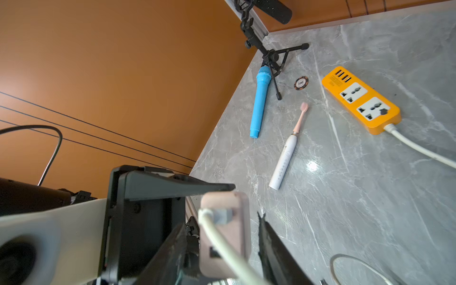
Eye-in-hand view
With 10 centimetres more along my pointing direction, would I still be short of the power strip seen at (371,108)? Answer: yep
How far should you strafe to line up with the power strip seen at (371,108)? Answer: 271 millimetres right
